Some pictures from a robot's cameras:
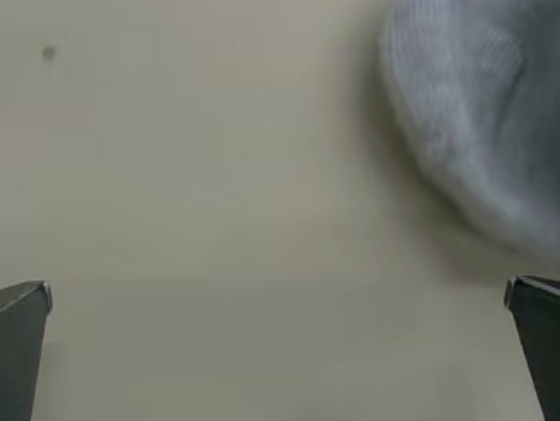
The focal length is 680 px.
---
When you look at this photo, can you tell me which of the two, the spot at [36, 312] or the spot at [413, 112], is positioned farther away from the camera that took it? the spot at [413, 112]
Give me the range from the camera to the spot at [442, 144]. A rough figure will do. 12 centimetres
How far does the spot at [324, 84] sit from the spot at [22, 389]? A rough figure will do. 8 centimetres
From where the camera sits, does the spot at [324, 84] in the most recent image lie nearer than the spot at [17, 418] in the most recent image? no
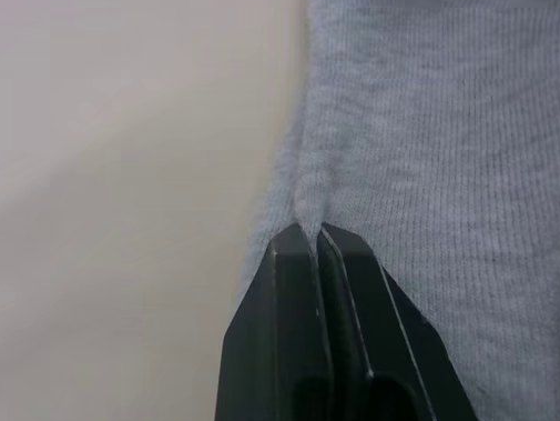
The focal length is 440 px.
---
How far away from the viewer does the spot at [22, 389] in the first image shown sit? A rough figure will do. 8 centimetres
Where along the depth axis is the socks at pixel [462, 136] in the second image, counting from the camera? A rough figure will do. 10 centimetres
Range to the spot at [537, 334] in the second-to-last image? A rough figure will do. 10 centimetres
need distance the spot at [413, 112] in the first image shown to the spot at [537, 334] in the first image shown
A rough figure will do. 5 centimetres
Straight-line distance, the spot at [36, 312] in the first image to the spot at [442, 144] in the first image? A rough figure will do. 7 centimetres
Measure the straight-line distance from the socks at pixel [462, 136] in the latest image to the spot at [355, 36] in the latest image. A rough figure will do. 3 centimetres
